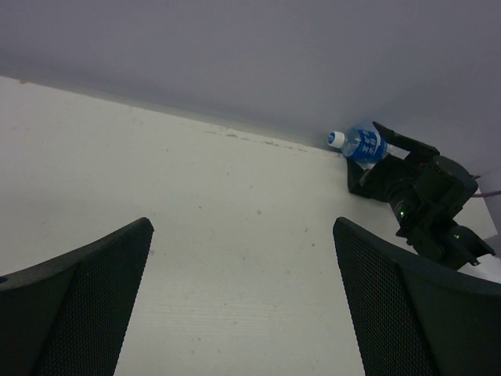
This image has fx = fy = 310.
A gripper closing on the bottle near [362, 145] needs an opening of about 2.4 in.
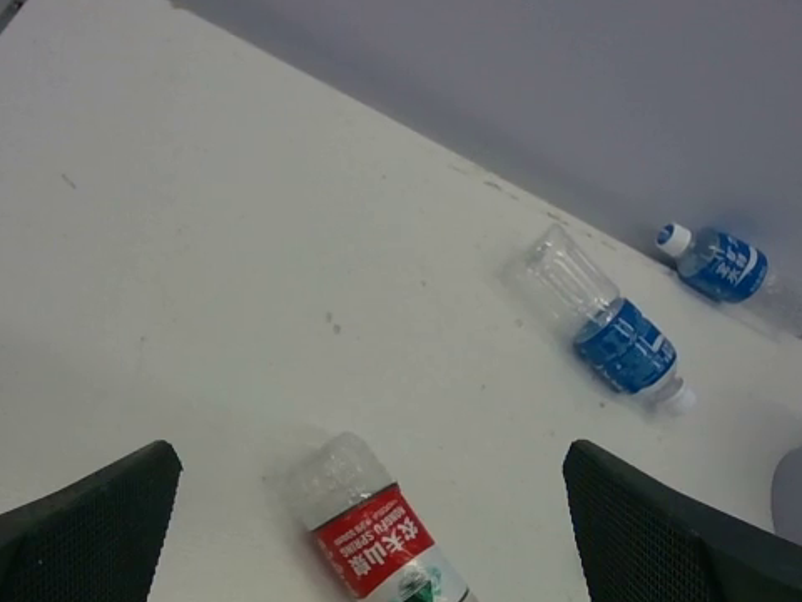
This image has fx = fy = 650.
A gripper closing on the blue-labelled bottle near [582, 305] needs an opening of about 2.6 in.
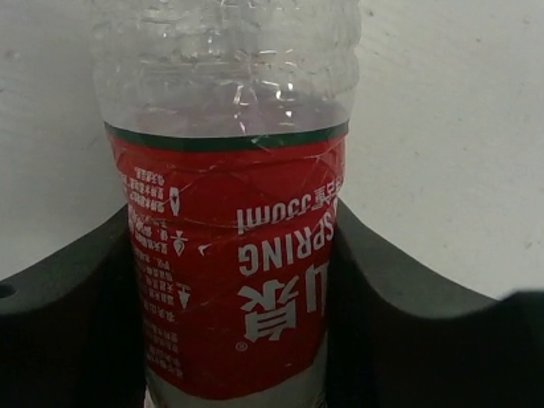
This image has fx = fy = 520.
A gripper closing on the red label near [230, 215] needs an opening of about 1.3 in.
